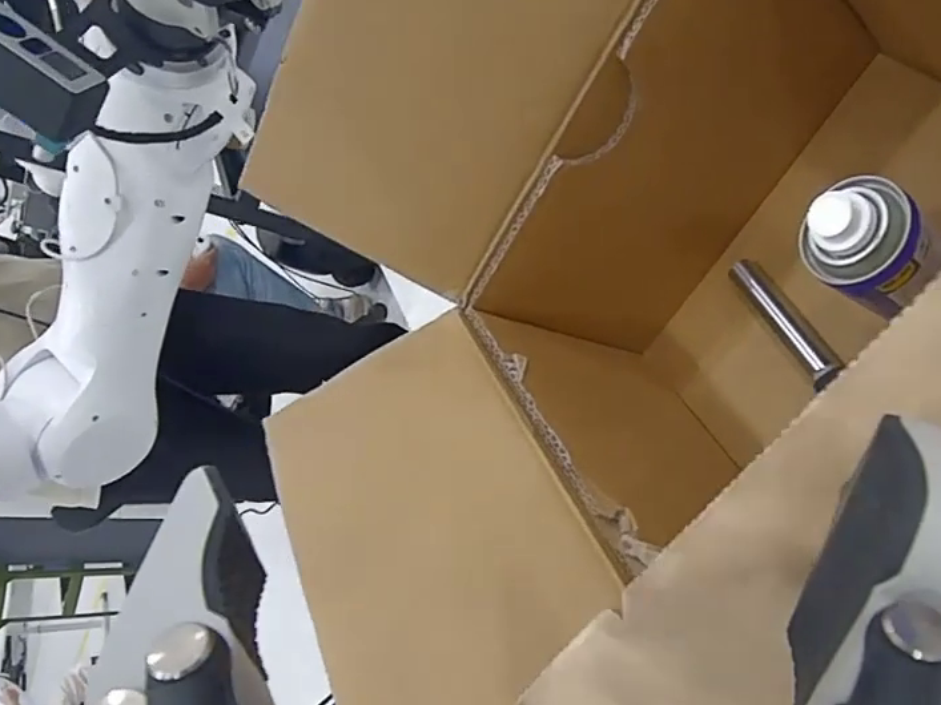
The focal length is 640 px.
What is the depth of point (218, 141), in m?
0.444
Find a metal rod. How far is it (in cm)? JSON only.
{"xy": [807, 345], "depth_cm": 35.2}
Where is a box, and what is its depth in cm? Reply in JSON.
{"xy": [587, 43], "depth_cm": 28.4}
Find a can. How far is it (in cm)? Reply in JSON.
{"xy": [865, 237], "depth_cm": 23.7}
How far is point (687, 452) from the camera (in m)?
0.359
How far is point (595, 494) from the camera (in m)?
0.269
